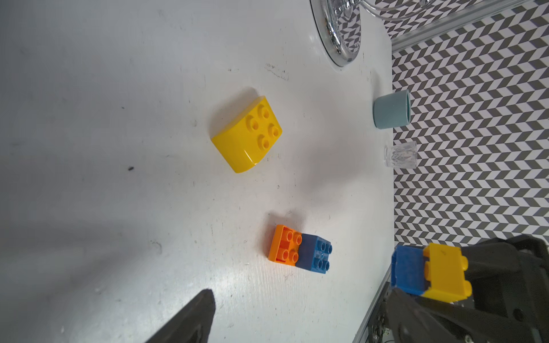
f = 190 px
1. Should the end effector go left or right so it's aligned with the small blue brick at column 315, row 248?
Measured against the claw, the small blue brick at column 315, row 248 lies right.
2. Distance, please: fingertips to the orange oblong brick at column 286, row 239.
Measured from the fingertips, the orange oblong brick at column 286, row 239 is 9.0 centimetres away.
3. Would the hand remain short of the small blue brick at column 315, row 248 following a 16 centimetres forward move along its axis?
nope
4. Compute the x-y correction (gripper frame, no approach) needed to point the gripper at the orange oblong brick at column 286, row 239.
Aligning the claw with the orange oblong brick at column 286, row 239 in the end effector's frame takes 0.1 centimetres left and 4.2 centimetres down.
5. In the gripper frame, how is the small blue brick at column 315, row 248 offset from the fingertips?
In gripper coordinates, the offset from the fingertips to the small blue brick at column 315, row 248 is 2.7 centimetres right, 5.5 centimetres down and 8.3 centimetres forward.
